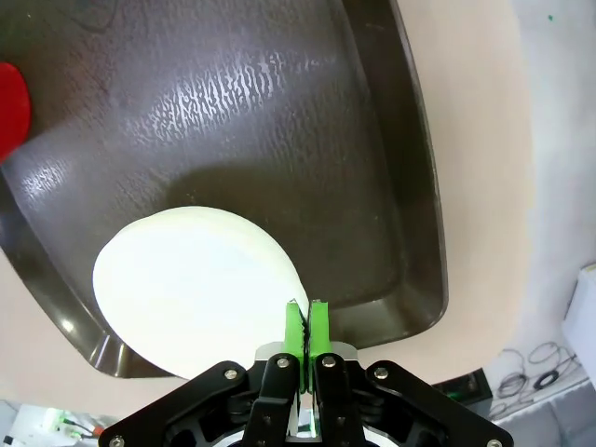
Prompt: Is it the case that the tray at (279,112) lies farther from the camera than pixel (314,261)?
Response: no

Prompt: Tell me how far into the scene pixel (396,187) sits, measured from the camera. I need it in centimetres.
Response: about 17.7 centimetres

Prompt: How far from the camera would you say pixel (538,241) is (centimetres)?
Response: about 122.6 centimetres

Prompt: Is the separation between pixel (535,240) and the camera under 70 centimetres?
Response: no

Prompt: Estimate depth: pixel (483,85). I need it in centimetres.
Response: about 14.8 centimetres

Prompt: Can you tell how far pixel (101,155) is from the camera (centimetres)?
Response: about 17.0 centimetres

